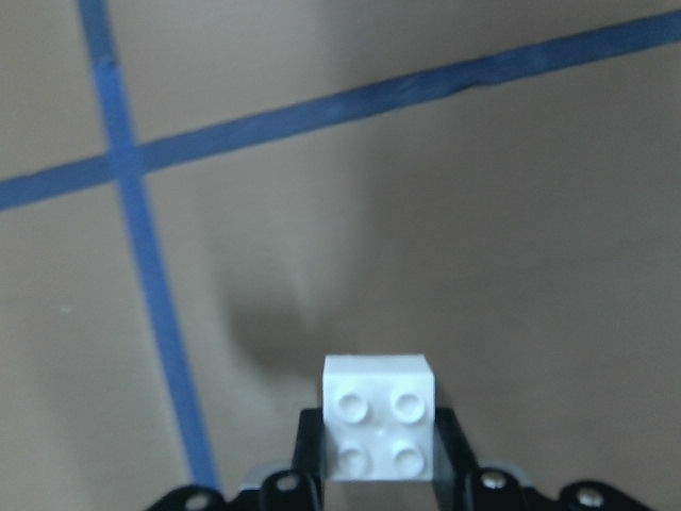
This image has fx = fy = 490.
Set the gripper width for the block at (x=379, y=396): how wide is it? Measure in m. 0.033
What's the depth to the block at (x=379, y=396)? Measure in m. 0.148
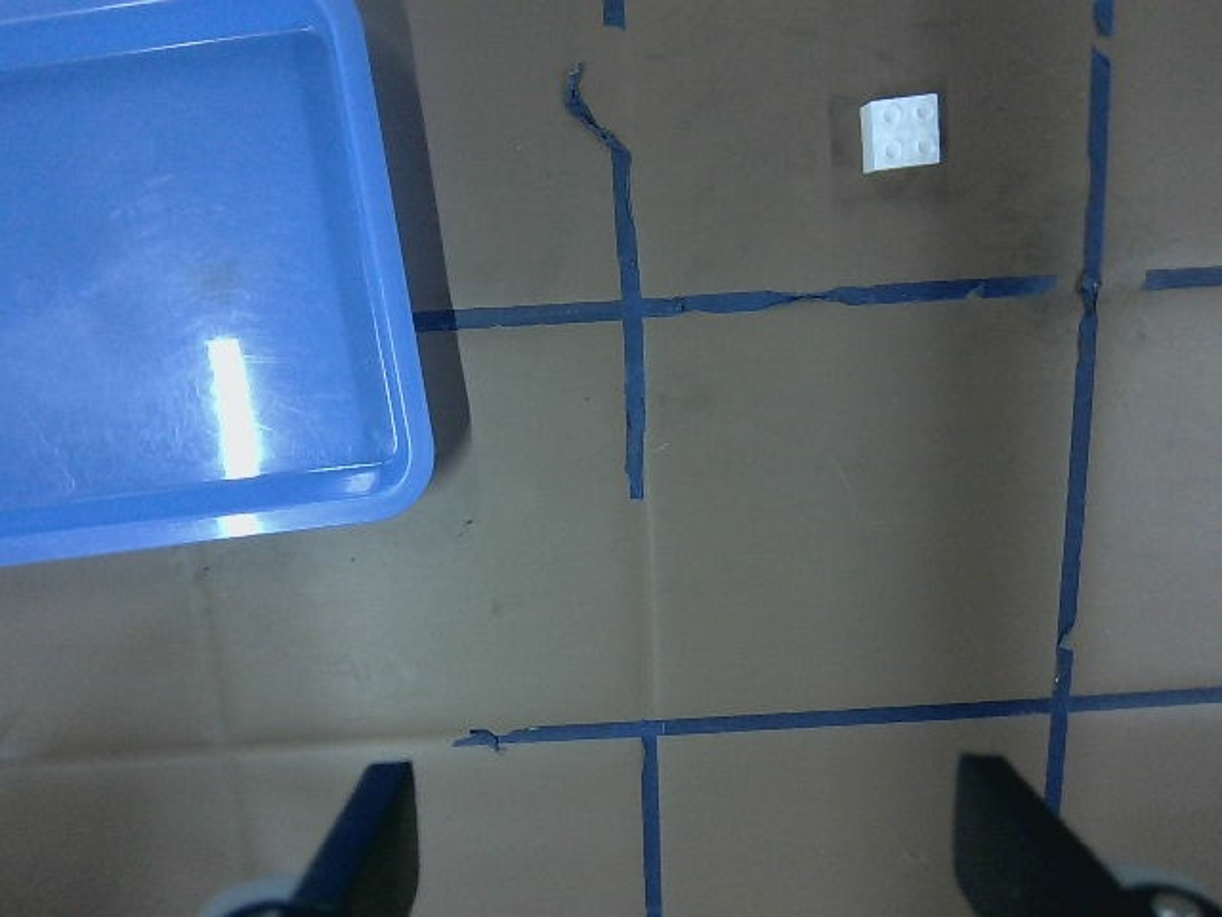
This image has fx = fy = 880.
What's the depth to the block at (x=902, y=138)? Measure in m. 0.423
